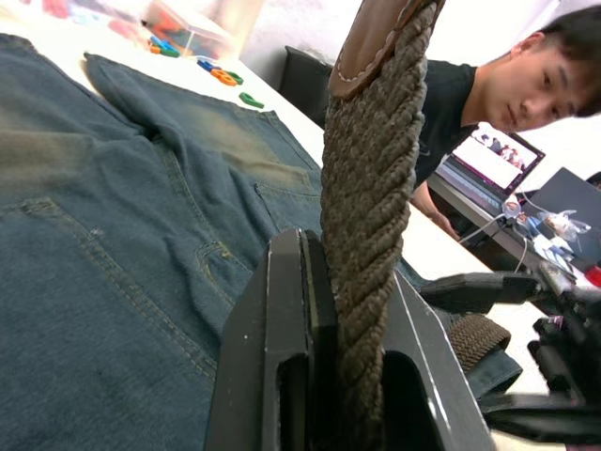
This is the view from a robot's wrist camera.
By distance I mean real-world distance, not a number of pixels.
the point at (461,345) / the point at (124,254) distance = 262 millimeters
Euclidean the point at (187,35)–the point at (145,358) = 602 millimeters
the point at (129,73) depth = 448 millimeters
